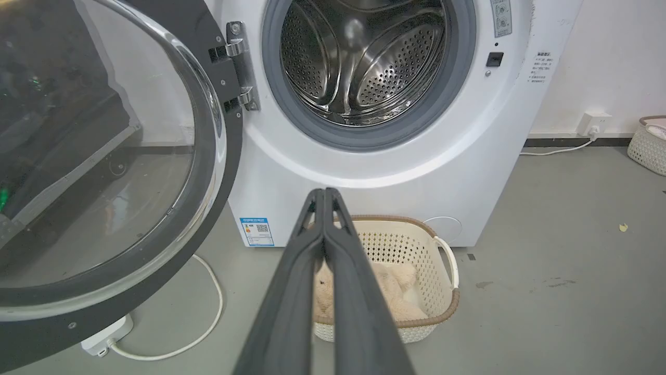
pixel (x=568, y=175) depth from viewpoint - 91.8 centimeters
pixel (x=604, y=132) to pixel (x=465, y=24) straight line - 114.4 centimeters
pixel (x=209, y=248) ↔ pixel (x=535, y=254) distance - 90.6 centimeters
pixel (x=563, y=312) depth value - 54.4 centimeters
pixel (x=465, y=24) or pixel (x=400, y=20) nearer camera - pixel (x=465, y=24)
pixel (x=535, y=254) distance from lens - 66.6 centimeters
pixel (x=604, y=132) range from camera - 100.9 centimeters
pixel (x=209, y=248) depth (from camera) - 73.5 centimeters
